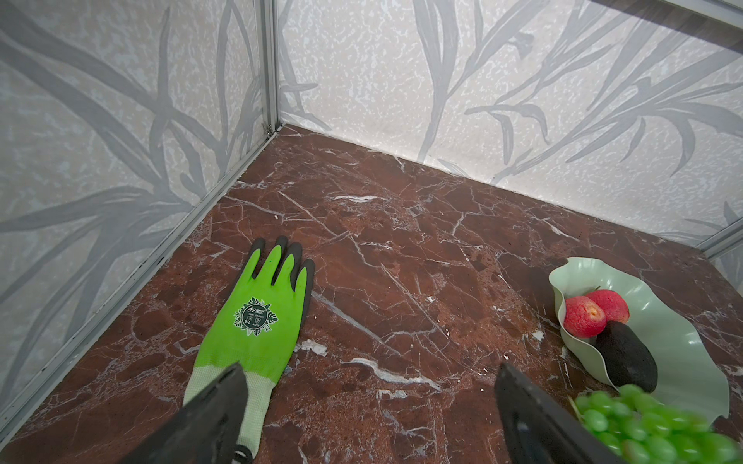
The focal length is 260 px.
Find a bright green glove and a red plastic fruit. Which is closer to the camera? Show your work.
Bright green glove: pixel (254, 332), depth ≈ 30.0 cm
Red plastic fruit: pixel (607, 298), depth ≈ 40.7 cm
Compare the depths: 30.0 < 40.7
Closer to the camera: bright green glove
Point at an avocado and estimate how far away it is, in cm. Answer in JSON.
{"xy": [628, 358], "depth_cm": 34.7}
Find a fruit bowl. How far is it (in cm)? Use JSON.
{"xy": [664, 326], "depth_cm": 40.5}
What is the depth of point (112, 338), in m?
0.279
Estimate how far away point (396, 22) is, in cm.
51.0
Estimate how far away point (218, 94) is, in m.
0.465
